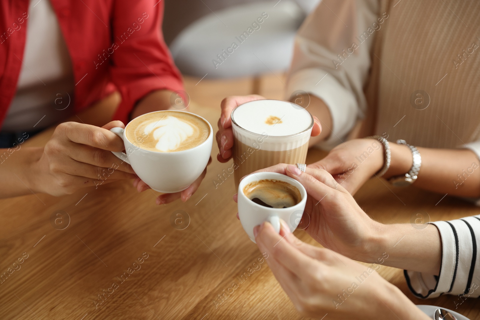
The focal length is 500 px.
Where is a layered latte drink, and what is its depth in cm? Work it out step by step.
Position in the image: (268, 135)
Edge pixels: (233, 153), (310, 114)
Size in pixels = sqrt((310 - 233)^2 + (153 - 114)^2) = 86 px
Real size ≈ 9.4 cm
Distance = focal length * real size / size in pixels = 500 * 9.4 / 86 = 54.7 cm
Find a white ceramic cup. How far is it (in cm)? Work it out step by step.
Position in the image: (166, 162)
Edge pixels: (112, 153), (206, 164)
Size in pixels = sqrt((206 - 112)^2 + (164 - 153)^2) = 95 px
Real size ≈ 9.5 cm
Distance = focal length * real size / size in pixels = 500 * 9.5 / 95 = 50.0 cm
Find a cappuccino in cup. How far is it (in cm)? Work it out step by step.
Position in the image: (166, 148)
Edge pixels: (112, 152), (211, 151)
Size in pixels = sqrt((211 - 112)^2 + (152 - 151)^2) = 99 px
Real size ≈ 10.2 cm
Distance = focal length * real size / size in pixels = 500 * 10.2 / 99 = 51.5 cm
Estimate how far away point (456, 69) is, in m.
0.67
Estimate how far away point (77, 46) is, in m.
0.73
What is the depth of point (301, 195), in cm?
47.8
